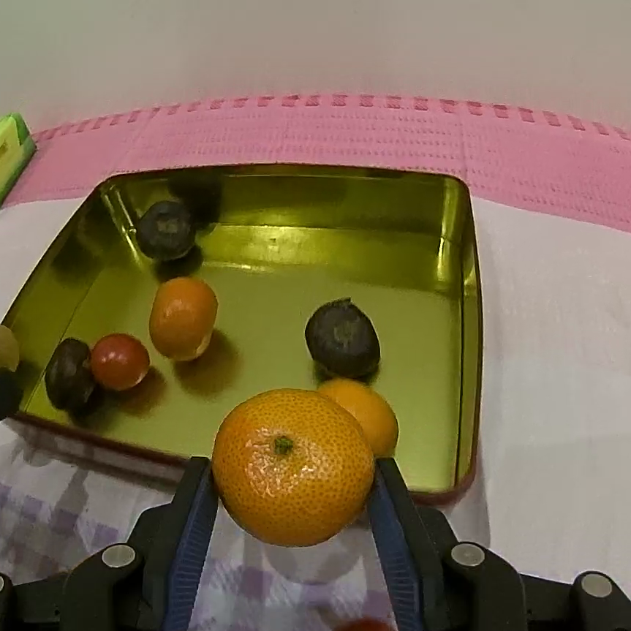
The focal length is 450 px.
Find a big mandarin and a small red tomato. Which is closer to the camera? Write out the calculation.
Big mandarin: pixel (295, 475), depth ≈ 10.0 cm
Small red tomato: pixel (121, 359), depth ≈ 21.6 cm
Compare the depths: 10.0 < 21.6
Closer to the camera: big mandarin
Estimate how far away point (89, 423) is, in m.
0.23
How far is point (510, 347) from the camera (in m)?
0.21
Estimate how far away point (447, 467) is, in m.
0.19
